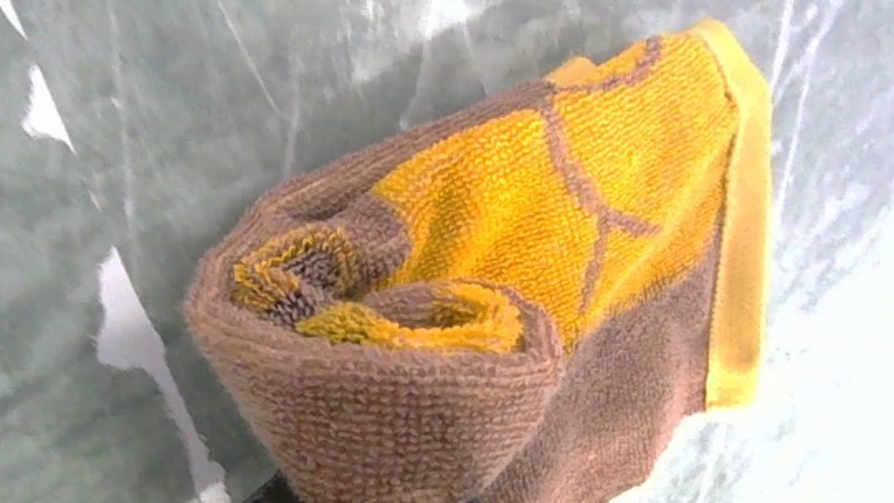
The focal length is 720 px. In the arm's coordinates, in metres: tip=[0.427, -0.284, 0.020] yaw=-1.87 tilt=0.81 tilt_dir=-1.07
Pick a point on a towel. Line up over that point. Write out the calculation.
Towel: at (471, 306)
Where the gripper would land: (352, 411)
Offset right in the image ≈ -0.006 m, ignoring height (the point only appears right of the landing spot because of the viewpoint)
Offset up in the image ≈ 0.036 m
Image right, in the arm's axes = (cos(yaw), sin(yaw)) = (cos(-1.87), sin(-1.87)) = (-0.295, -0.956)
Image up, in the arm's axes = (-sin(yaw), cos(yaw)) = (0.956, -0.295)
Move = offset right × image right + offset up × image up = -0.006 × (-0.295, -0.956) + 0.036 × (0.956, -0.295) = (0.036, -0.005) m
Target = tip + move = (0.427, -0.284) + (0.036, -0.005) = (0.463, -0.289) m
Length of the move = √(0.036² + (-0.005)²) = 0.036 m
Lined up to begin with (within 0.02 m)? 0.036 ≥ 0.02, so no
